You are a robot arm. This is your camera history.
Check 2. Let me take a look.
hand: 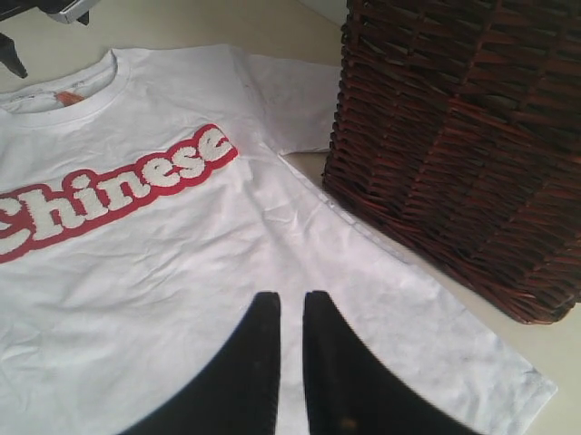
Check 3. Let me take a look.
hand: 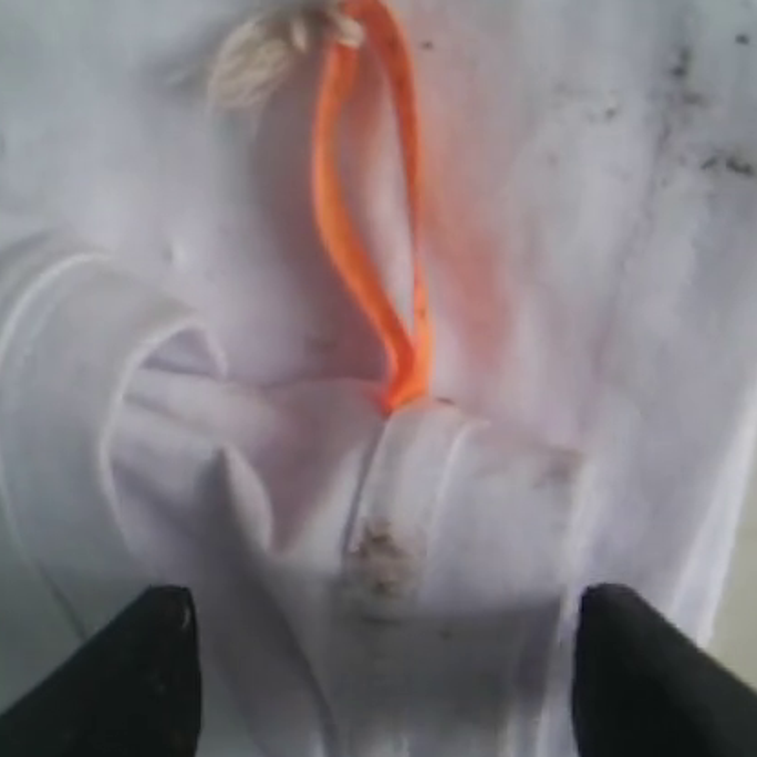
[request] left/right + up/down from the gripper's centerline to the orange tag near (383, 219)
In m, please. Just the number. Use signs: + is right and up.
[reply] -0.001, 0.054
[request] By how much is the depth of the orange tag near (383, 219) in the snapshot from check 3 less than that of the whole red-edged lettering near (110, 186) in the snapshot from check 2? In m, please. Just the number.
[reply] 0.381
